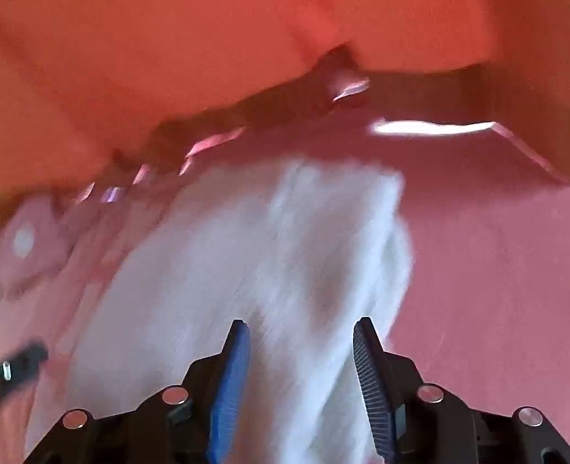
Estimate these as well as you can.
Operator: Given 20 cm, is the spot at pixel (x=138, y=311) nearer the camera than that? Yes or no?
Robot: No.
Operator: closest to cam between the spot at pixel (x=42, y=87) and the spot at pixel (x=444, y=40)?
Robot: The spot at pixel (x=444, y=40).
Operator: Quick sanity check: the spot at pixel (x=143, y=208) more than 32 cm out from the camera? Yes or no?
Robot: Yes.
Operator: From where the camera sits, does the spot at pixel (x=267, y=50) lie nearer than the spot at pixel (x=202, y=321)? Yes or no?
Robot: No.
Operator: The spot at pixel (x=525, y=82) is how far from the camera? (in cm) Roughly is fine.
Robot: 22 cm.
Operator: Please determine how far apart the spot at pixel (x=444, y=40) and the spot at pixel (x=267, y=50) are. (in cm) Roughly is fine.
Robot: 19 cm.
Operator: Find the real distance, not the image one, between the spot at pixel (x=525, y=82) and the spot at pixel (x=202, y=321). (in cm) Roughly is fine.
Robot: 34 cm.
